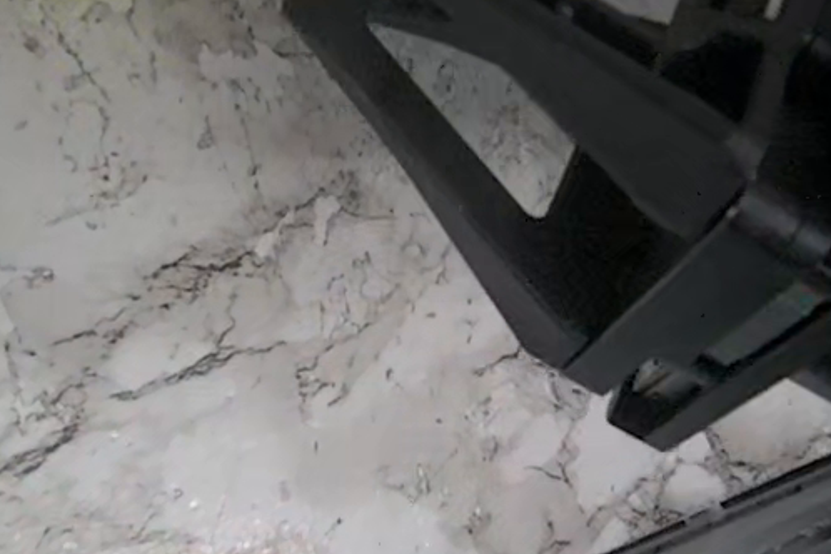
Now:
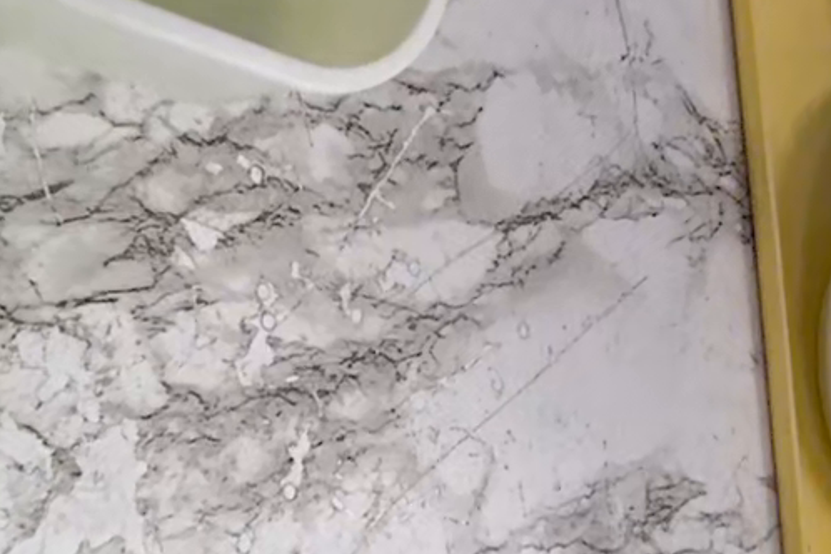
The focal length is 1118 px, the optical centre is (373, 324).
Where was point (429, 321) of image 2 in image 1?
out of view
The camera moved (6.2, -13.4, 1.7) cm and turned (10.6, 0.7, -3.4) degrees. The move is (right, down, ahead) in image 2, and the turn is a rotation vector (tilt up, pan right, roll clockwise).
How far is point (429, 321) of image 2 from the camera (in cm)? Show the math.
Same point in image 1: out of view, so can't triangulate
Depth by eye: about 36.6 cm
